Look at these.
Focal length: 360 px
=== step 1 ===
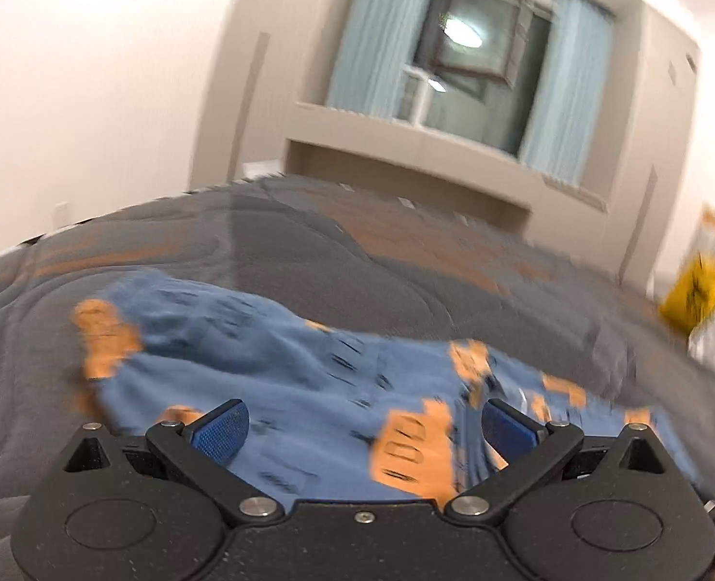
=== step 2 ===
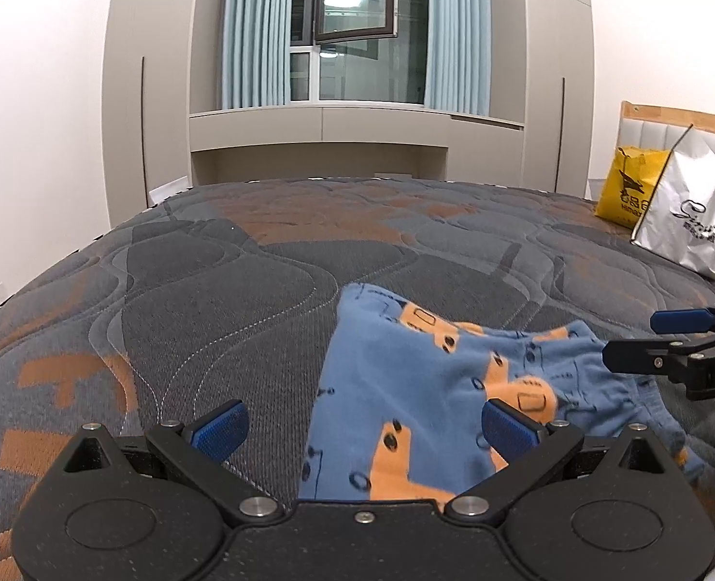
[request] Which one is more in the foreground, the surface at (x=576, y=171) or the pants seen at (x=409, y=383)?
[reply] pants seen at (x=409, y=383)
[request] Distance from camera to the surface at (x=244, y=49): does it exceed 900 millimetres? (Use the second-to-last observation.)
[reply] yes
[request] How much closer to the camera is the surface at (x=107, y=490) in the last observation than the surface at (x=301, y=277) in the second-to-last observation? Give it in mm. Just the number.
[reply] 343
